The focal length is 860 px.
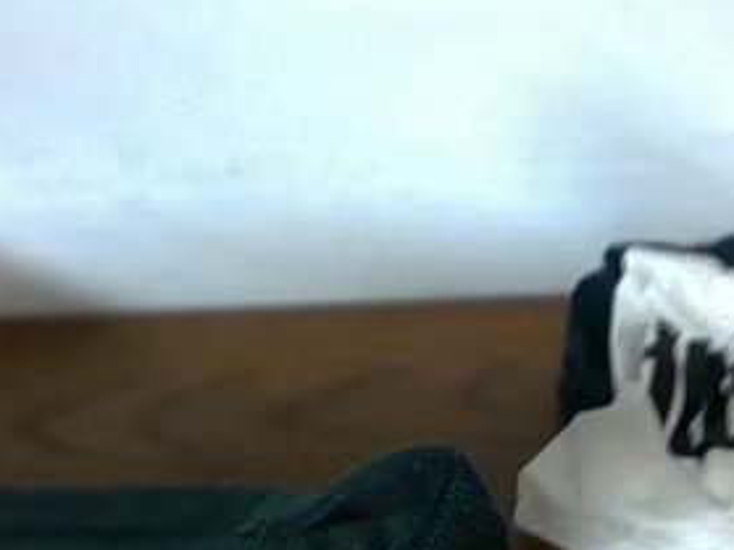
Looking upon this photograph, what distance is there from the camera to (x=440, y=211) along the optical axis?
613mm

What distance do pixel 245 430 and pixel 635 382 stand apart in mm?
292

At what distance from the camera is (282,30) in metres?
0.51

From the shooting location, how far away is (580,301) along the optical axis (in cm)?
56.3

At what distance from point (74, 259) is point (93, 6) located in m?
0.23

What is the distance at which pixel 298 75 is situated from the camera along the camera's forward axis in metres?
0.54

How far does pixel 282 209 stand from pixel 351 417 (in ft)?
0.52

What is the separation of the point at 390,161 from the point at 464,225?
0.08m

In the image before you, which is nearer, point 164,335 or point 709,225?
point 709,225

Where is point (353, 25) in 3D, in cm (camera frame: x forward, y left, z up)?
(50.5, 0.5, 14.2)

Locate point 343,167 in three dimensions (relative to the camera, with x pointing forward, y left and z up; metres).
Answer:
(0.589, 0.014, 0.072)

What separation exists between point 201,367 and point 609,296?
1.060 feet

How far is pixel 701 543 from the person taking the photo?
44.8 centimetres

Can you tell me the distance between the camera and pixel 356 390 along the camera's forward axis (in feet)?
2.12

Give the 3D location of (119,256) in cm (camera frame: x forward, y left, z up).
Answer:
(68.0, 18.3, 1.3)

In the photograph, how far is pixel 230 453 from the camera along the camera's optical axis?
629 millimetres

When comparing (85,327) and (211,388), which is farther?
(85,327)

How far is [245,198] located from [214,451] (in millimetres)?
183

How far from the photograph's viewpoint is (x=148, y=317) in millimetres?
729

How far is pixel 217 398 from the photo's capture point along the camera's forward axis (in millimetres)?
663

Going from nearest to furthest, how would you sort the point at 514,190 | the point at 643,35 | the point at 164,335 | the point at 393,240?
the point at 643,35 → the point at 514,190 → the point at 393,240 → the point at 164,335

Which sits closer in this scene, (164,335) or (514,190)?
(514,190)

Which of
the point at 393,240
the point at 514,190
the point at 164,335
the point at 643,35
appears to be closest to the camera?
the point at 643,35
